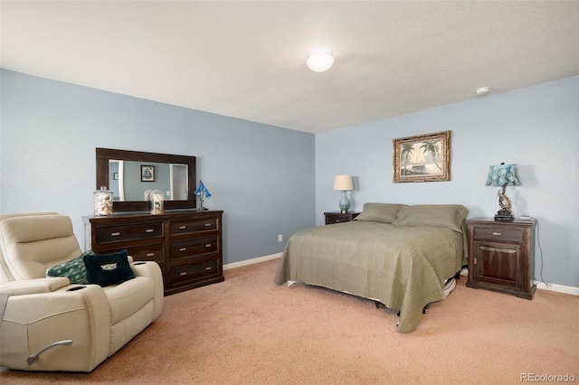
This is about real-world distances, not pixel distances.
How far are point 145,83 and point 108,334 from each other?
244cm

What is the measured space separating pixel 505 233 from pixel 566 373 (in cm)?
162

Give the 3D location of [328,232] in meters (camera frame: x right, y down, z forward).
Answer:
(0.45, 0.46, 3.13)

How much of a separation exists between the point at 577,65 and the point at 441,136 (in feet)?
4.80

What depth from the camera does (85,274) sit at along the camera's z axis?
85.4 inches

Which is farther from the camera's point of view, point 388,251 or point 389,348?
point 388,251

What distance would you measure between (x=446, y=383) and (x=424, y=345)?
1.32ft

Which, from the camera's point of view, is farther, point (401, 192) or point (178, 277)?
point (401, 192)

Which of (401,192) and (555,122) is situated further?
(401,192)

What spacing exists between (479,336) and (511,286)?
1.25 meters

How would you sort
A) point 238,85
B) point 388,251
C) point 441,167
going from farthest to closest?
point 441,167
point 238,85
point 388,251

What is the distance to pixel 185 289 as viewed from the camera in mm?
3271

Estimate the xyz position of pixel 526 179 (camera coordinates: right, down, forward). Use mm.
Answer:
(2793, -155, 3270)

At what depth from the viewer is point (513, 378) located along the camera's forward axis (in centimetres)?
166

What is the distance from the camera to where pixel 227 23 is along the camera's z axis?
1.94 metres

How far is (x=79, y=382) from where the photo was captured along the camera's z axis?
5.46 ft

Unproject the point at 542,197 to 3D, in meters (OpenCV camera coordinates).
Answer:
(2.89, 0.06, 3.17)

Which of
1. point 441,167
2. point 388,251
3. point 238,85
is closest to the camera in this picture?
point 388,251

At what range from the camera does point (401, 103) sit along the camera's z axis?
148 inches

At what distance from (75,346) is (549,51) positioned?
4.19 m

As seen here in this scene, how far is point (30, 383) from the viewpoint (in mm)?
1651

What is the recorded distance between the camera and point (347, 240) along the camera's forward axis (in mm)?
2824

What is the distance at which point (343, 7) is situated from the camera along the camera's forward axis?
1.78 m
